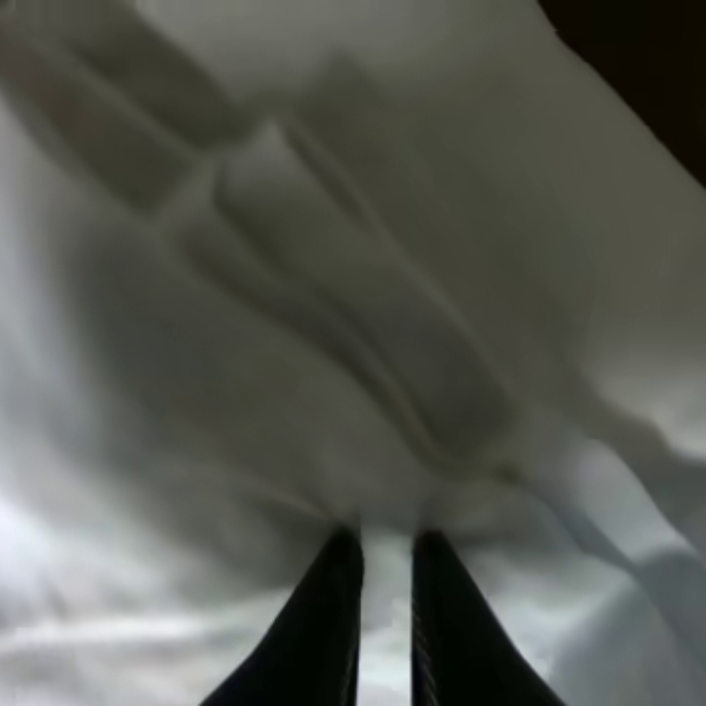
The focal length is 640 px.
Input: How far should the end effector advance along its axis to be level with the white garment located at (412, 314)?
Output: 3.9 cm
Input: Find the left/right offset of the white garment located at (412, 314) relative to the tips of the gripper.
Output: right by 0.5 cm
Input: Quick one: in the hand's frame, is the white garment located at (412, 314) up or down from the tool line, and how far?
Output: up by 2.8 cm
